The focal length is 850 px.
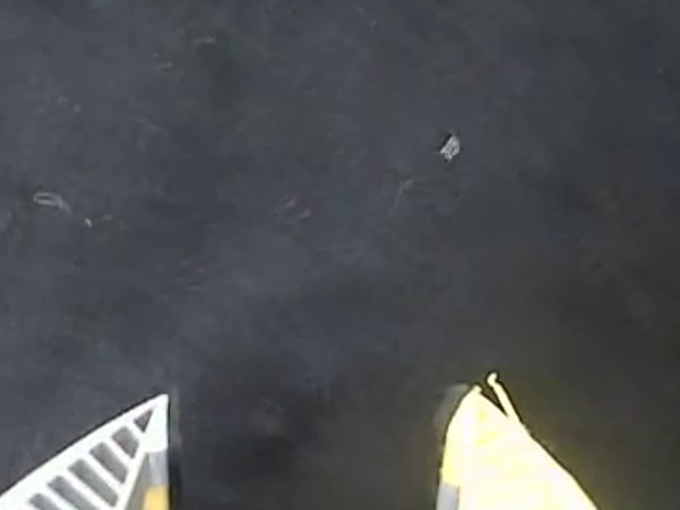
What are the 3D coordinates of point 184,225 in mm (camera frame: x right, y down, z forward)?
(-27, -5, 145)

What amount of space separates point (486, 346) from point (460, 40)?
0.179 ft

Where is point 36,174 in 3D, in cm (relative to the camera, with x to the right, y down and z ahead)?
(-5.2, -1.4, 14.2)

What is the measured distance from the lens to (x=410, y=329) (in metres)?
0.150

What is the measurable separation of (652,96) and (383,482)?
8.4cm

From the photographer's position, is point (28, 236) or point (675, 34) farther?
point (675, 34)

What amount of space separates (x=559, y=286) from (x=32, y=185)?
93 mm

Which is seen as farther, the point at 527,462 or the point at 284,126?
the point at 284,126

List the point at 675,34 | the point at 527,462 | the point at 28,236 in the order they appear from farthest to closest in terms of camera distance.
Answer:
the point at 675,34
the point at 28,236
the point at 527,462

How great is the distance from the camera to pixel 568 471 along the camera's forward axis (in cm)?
15.2

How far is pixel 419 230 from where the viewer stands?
15.2 cm

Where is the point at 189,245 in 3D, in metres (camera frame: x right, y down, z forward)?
(-0.026, -0.002, 0.145)

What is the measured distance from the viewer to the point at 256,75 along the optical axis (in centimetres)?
15.1

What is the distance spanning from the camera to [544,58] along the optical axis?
0.160 m

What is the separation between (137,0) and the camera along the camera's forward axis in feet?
0.489

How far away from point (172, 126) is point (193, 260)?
0.078 ft

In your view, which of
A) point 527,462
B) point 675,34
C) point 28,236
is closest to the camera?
point 527,462

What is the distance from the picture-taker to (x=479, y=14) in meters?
0.159

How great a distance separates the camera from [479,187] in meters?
0.155

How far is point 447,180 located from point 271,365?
0.045 metres

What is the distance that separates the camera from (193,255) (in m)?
0.145

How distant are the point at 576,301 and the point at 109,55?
92mm
